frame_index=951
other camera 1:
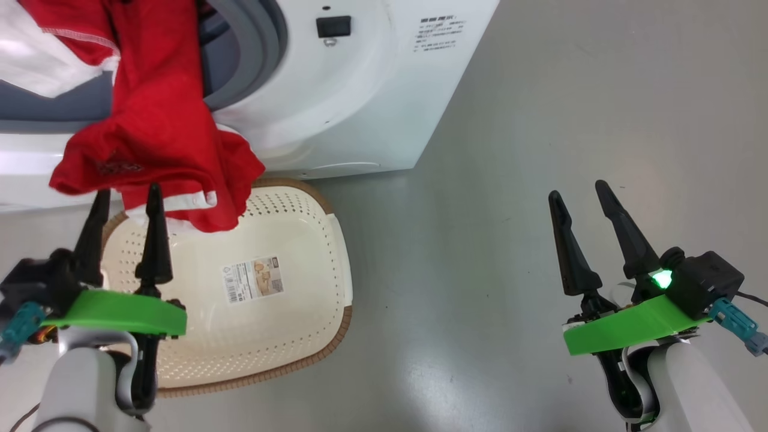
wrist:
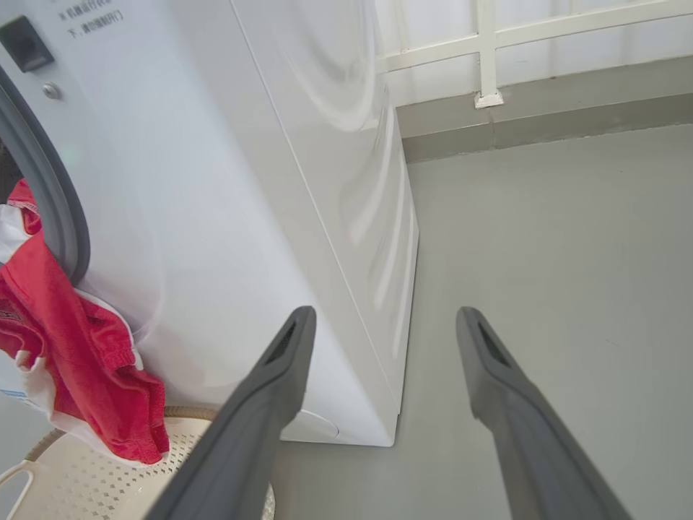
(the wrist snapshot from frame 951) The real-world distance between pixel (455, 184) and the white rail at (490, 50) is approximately 388 millimeters.
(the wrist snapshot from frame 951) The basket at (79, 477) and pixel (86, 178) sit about 450 millimeters from each other.
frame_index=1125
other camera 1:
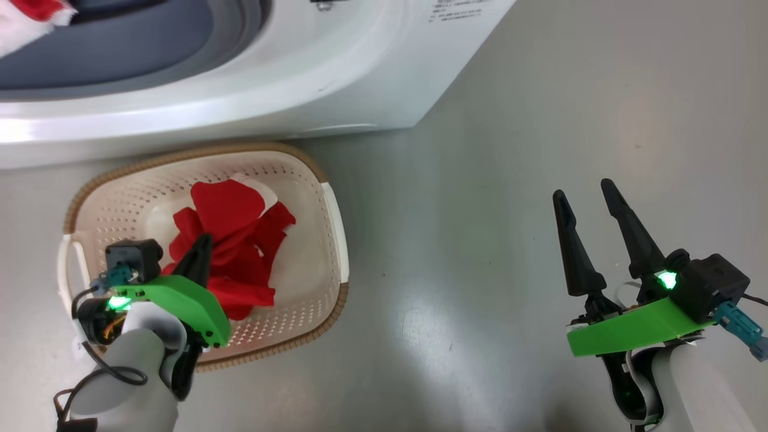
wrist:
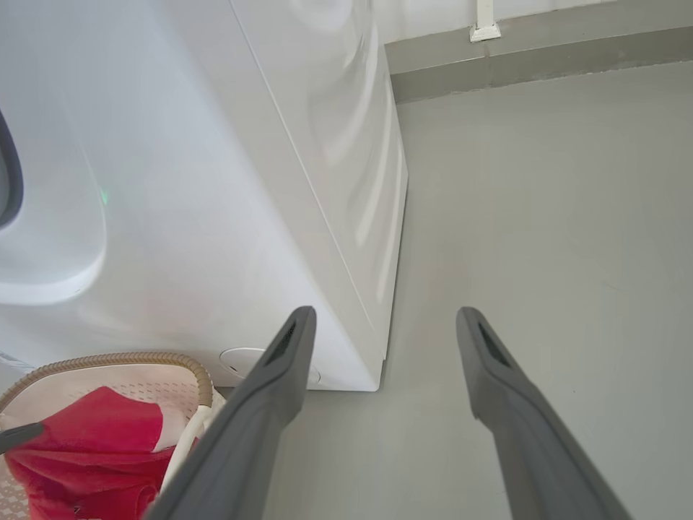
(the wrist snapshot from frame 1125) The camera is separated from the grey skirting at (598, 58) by 822 millimeters.
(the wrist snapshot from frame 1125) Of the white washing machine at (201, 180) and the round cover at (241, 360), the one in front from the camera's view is the white washing machine.
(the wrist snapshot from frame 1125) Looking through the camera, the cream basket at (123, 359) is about 409 millimeters away.
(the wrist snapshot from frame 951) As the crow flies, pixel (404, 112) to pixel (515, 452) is 1274 millimeters.
